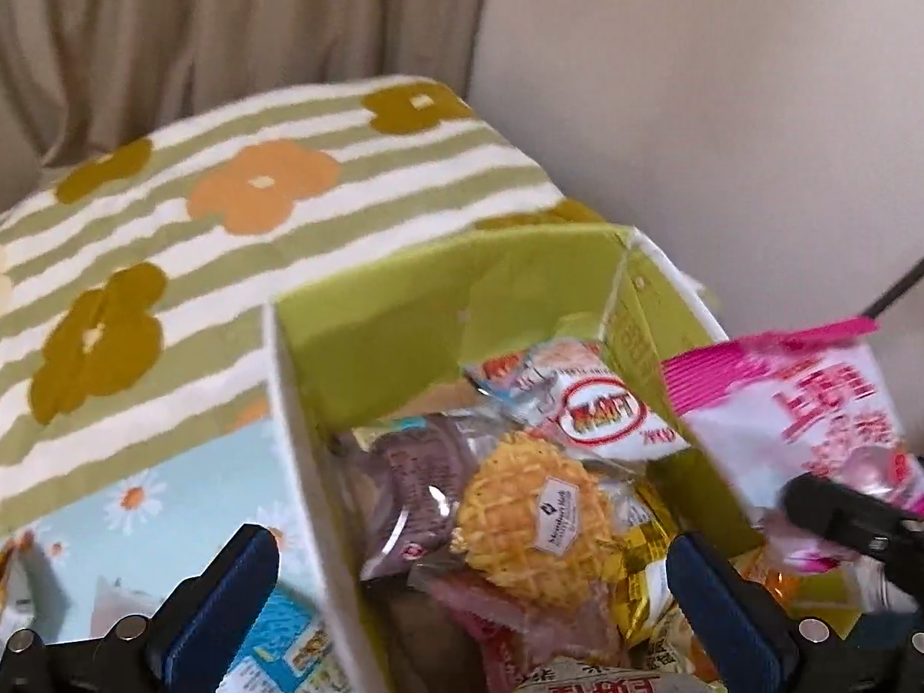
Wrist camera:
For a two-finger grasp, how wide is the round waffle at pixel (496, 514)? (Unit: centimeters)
8.0 cm
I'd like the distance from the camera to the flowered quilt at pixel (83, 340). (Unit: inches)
20.3 in
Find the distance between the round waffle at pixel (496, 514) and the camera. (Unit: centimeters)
21.8 cm
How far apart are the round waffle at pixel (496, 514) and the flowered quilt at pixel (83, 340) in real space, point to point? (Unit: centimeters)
68.9 cm
